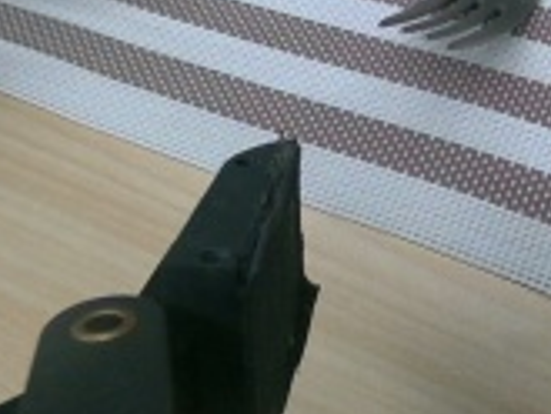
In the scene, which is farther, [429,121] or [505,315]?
[429,121]

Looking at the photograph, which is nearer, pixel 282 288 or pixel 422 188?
pixel 282 288

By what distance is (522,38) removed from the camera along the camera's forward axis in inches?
6.64

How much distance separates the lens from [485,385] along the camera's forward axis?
0.448ft

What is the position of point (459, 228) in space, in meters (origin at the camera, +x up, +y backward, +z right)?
(-0.005, -0.151, 0.039)

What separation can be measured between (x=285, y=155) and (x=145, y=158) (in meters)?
0.090

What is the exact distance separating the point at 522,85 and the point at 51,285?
0.115 meters

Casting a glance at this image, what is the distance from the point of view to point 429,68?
6.75 inches

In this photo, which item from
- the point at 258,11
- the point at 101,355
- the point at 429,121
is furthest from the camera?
the point at 258,11

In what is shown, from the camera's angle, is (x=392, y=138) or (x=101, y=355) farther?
(x=392, y=138)

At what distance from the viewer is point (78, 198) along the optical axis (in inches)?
7.08

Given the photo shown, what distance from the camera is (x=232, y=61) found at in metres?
0.187

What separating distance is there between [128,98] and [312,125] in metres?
0.049

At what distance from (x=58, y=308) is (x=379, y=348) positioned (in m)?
0.071

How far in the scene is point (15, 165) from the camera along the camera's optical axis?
0.621 ft

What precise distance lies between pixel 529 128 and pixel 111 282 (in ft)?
0.323

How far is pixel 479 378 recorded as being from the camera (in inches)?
5.41

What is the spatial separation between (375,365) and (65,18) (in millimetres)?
131

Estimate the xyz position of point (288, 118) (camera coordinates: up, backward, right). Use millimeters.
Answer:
(21, -175, 4)

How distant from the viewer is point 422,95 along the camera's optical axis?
16.8cm

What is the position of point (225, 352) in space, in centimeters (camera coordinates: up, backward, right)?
(-1.4, -7.3, -0.4)

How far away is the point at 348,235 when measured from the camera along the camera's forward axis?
0.158 metres

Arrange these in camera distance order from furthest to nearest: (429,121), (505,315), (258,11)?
(258,11) > (429,121) > (505,315)
